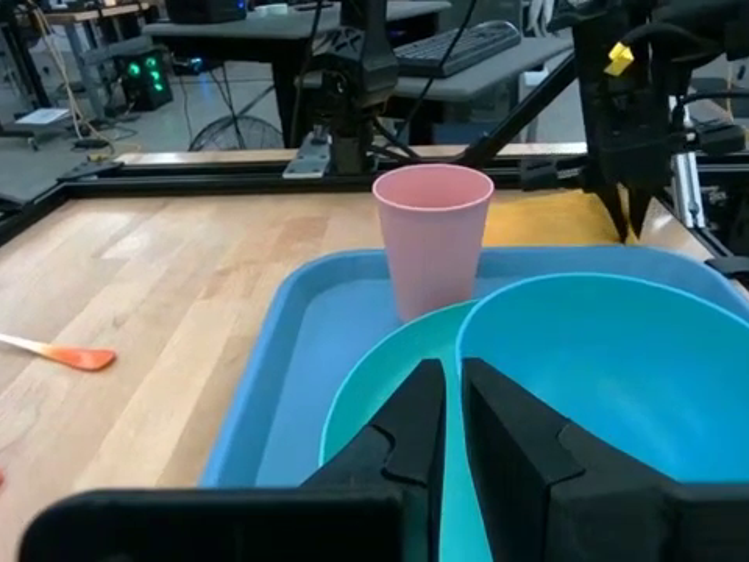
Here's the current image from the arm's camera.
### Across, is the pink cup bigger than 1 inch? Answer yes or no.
Yes.

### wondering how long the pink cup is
About 4.0 inches.

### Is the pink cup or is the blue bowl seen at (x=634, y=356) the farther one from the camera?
The pink cup.

